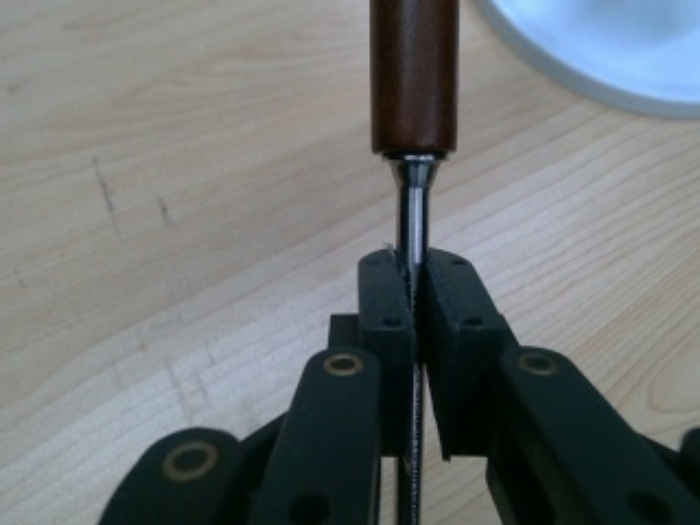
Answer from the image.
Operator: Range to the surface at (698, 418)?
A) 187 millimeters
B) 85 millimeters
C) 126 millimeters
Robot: A
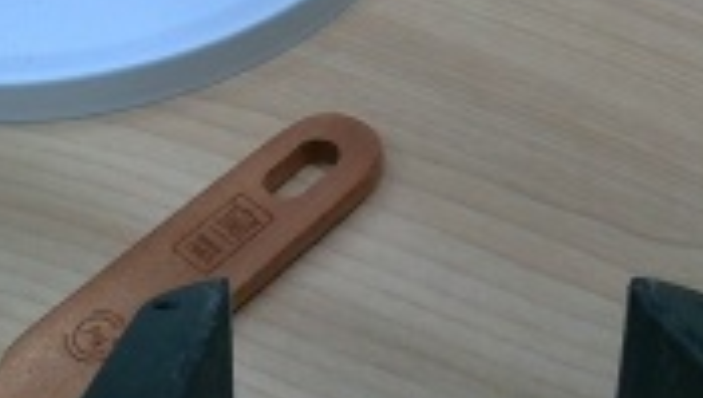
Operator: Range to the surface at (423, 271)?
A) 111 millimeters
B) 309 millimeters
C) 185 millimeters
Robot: C
